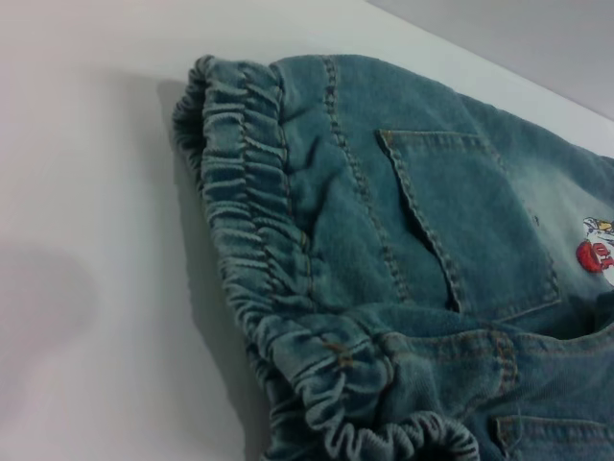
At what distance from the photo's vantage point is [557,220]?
48.0cm

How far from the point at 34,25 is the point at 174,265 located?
124 millimetres

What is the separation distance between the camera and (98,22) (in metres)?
0.286

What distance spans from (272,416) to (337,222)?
4.10 inches

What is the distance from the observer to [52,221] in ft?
0.748

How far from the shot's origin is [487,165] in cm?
42.8

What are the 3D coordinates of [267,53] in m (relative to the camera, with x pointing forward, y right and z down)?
(0.353, -0.020, -0.109)

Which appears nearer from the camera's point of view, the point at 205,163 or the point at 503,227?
the point at 205,163

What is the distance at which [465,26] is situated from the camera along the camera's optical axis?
49.7cm

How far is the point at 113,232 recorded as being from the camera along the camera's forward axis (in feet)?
0.792

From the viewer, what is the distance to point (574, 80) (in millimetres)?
602

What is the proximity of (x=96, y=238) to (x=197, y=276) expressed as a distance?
0.045 m

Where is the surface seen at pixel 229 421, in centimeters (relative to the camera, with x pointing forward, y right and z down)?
(23.4, -2.8, 7.4)

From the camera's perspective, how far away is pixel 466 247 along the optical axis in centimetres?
36.5

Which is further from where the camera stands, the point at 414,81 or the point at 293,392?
the point at 414,81

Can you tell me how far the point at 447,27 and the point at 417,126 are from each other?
147mm

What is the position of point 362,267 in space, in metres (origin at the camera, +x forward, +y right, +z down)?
(0.292, 0.030, 0.016)

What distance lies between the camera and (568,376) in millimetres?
334

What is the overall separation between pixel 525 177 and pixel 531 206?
32 mm

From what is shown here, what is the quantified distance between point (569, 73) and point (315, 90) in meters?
0.381

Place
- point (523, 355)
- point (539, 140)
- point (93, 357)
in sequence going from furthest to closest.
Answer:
point (539, 140) > point (523, 355) > point (93, 357)

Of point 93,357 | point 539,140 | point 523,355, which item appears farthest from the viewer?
point 539,140

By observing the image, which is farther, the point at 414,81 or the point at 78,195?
the point at 414,81
